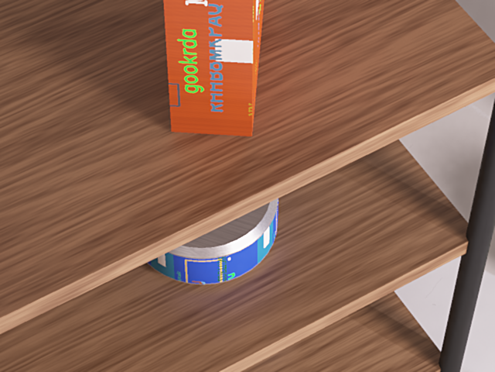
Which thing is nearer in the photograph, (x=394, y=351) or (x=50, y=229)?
(x=50, y=229)

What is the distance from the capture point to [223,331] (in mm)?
835

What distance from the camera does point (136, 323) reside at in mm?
838

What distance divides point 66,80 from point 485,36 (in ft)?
0.697

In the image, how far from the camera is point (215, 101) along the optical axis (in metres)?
0.706

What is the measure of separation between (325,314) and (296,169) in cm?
15.1

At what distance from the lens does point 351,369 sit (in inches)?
39.02

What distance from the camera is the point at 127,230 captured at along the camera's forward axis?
2.277 ft

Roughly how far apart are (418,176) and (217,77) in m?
0.241

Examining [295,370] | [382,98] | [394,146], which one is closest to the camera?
[382,98]

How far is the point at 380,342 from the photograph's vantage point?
1.003 meters

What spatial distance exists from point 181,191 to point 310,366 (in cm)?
31.6

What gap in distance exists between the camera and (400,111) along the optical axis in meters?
0.736

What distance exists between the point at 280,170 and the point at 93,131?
93 mm

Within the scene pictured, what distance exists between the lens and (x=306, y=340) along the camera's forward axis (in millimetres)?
1004

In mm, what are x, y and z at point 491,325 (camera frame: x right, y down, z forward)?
(166, 94, 1026)

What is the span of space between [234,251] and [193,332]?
5.1cm

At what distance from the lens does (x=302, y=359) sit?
99.5 centimetres

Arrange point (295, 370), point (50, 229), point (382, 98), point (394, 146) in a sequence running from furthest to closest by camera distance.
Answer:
point (295, 370) → point (394, 146) → point (382, 98) → point (50, 229)

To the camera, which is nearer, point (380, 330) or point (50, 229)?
point (50, 229)

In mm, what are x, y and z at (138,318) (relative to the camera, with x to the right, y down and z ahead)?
(-61, 74, 840)

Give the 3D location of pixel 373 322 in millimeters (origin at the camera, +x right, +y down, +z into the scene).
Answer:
(84, 92, 1012)
